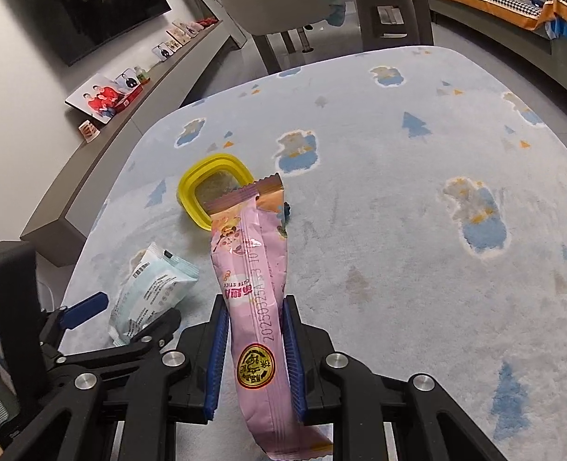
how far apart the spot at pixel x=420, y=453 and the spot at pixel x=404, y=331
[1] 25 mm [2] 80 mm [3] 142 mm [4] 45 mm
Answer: [3]
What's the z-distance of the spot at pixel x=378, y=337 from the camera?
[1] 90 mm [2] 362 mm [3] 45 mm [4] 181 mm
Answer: [4]
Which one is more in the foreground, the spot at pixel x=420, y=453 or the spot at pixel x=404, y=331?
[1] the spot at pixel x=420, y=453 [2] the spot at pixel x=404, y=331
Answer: [1]
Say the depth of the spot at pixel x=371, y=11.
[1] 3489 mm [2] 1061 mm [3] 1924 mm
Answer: [2]
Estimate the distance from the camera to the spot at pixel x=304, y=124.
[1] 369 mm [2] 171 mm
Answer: [1]
